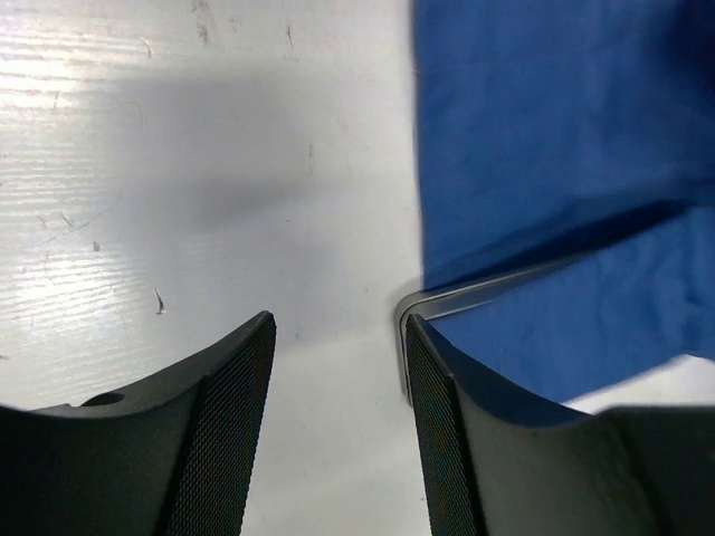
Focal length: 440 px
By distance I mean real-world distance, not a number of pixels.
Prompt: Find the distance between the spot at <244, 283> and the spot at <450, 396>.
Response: 174mm.

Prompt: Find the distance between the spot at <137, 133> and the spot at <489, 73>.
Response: 198mm.

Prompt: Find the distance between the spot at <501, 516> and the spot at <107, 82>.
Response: 207mm.

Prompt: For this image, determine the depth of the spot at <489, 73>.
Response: 260mm.

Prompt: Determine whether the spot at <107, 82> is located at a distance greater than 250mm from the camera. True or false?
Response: False.

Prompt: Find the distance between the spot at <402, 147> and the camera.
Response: 252mm.

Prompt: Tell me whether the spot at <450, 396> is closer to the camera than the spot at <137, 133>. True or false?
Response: True.

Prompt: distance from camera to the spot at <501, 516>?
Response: 61mm.

